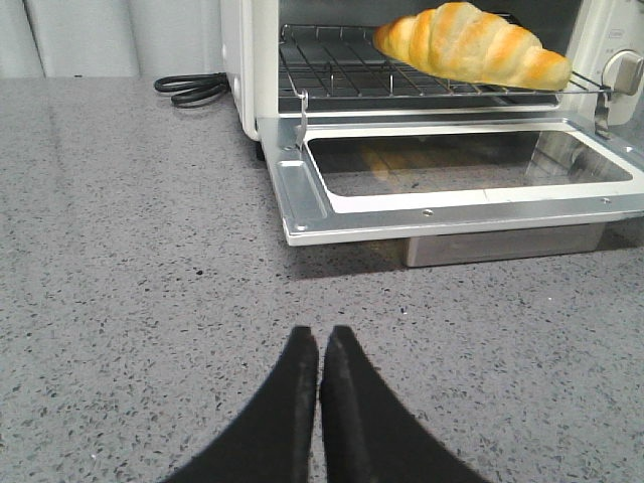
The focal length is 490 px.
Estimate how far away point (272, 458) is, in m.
0.065
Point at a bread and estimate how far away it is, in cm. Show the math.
Location: (455, 40)
Edge pixels: (383, 25), (569, 62)
Apparent span = √((569 - 383)² + (62 - 25)²) = 190 px
True span ≈ 14.8 cm
Distance from the camera = focal length · true span / apparent span = 490 · 14.8 / 190 = 38.2 cm
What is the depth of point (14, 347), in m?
0.236
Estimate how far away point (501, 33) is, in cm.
36.5
